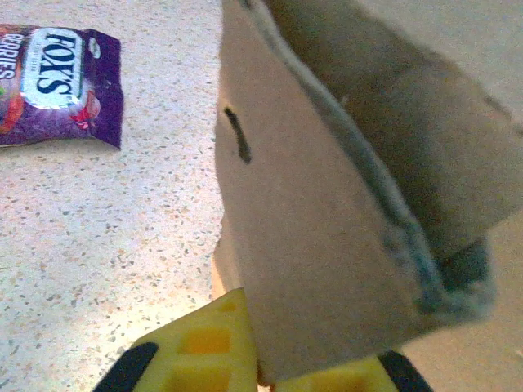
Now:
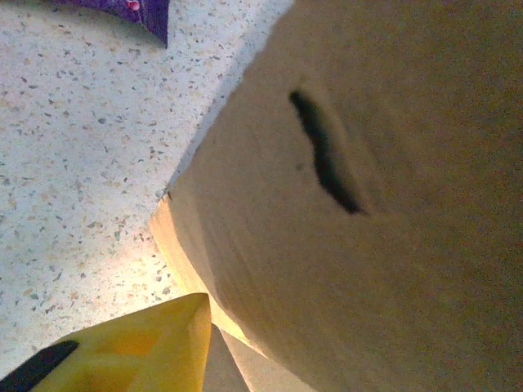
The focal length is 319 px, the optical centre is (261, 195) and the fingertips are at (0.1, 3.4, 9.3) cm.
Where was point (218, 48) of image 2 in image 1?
[164, 140]
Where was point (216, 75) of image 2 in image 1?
[164, 158]
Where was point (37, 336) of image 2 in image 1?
out of view
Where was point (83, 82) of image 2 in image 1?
[53, 189]
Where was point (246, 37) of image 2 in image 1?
[188, 127]
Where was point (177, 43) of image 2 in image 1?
[129, 145]
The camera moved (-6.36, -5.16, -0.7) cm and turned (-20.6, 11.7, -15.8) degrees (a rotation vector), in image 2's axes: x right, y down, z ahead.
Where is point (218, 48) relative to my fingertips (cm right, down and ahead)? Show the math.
Match in image 1: (164, 140)
Lens distortion: small
With the camera's turn undone = (164, 140) rotated by (20.6, -11.7, 15.8) degrees = (106, -47)
Parallax in x = 106 - 218 = -112 px
Pixels from centre = 106 - 261 = -155 px
Depth = (focal length * move right - pixels from centre * move ahead) / parallax = (319 * (-6.36) - (-155) * (-0.7)) / (-112) = (-2028.84 - 108.5) / (-112) = -2137.34 / (-112) = 19.1 cm
Right of the camera = (x - centre x) * depth / focal length = (218 - 261) * 19.1 / 319 = -2.6 cm
Down from the camera = (y - centre y) * depth / focal length = (48 - 195) * 19.1 / 319 = -8.8 cm
Offset = (right, down, depth) - fingertips = (-2.6, -8.8, 19.1) - (0.1, 3.4, 9.3) = (-2.7, -12.2, 9.8) cm
Is that point where the fingertips would close? no
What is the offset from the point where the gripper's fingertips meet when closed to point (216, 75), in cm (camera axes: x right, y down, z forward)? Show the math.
Match in image 1: (164, 158)
Lens distortion: small
With the camera's turn undone = (164, 158) rotated by (20.6, -11.7, 15.8) degrees = (103, -21)
Parallax in x = 103 - 216 = -113 px
Pixels from centre = 103 - 261 = -158 px
Depth = (focal length * move right - pixels from centre * move ahead) / parallax = (319 * (-6.36) - (-158) * (-0.7)) / (-113) = (-2028.84 - 110.6) / (-113) = -2139.44 / (-113) = 18.9 cm
Right of the camera = (x - centre x) * depth / focal length = (216 - 261) * 18.9 / 319 = -2.7 cm
Down from the camera = (y - centre y) * depth / focal length = (75 - 195) * 18.9 / 319 = -7.1 cm
Offset = (right, down, depth) - fingertips = (-2.7, -7.1, 18.9) - (0.1, 3.4, 9.3) = (-2.8, -10.5, 9.6) cm
Is that point where the fingertips would close? no
